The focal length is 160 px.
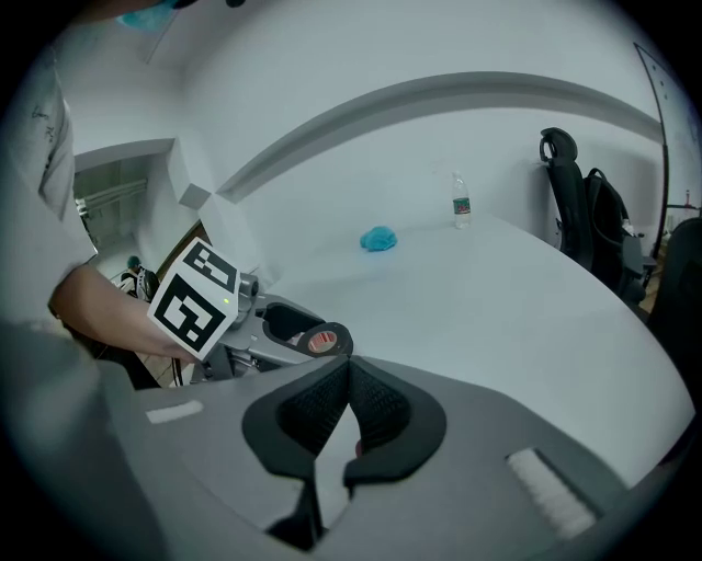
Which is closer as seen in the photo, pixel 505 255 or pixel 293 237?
pixel 505 255

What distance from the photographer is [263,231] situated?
1.292 metres

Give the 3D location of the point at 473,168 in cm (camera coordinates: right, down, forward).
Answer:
(66.1, -59.9, 68.1)

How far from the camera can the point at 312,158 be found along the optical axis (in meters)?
0.901

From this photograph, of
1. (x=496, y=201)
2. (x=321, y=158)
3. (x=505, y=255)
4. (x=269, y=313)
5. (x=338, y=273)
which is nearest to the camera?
(x=269, y=313)

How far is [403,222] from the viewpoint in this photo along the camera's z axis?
3.089ft

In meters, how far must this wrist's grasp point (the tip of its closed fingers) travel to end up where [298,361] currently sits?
0.072

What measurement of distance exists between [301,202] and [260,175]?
426mm

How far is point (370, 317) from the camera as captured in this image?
12.81 inches

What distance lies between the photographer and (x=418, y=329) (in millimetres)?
259

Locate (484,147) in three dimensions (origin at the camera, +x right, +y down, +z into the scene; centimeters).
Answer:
(71.4, -70.5, 60.5)

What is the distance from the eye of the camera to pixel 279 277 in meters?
1.485

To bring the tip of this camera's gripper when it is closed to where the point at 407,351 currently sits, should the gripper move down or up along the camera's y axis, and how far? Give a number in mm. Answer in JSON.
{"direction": "down", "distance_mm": 56}

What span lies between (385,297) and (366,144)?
90.3 cm

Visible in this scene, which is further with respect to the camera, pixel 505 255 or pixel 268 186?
pixel 268 186

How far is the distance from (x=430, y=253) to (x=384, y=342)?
34.8 cm

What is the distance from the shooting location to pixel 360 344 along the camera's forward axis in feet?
0.893

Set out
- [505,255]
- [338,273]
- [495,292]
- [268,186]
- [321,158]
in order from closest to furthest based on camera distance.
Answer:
[495,292], [505,255], [338,273], [321,158], [268,186]

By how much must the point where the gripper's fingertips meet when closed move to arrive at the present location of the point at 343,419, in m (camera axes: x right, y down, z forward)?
(-0.002, 0.121, 0.062)

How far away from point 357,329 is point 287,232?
1.135 m

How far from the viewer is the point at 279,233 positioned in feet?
4.105

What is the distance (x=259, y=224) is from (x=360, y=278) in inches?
47.88

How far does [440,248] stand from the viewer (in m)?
0.496

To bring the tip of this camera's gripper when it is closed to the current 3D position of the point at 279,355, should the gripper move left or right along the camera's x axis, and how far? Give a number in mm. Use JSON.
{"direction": "left", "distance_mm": 62}

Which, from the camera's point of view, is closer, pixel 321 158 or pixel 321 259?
pixel 321 259

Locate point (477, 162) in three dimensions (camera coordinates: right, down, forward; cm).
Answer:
(68.3, -62.7, 65.9)

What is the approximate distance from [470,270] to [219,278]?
453 millimetres
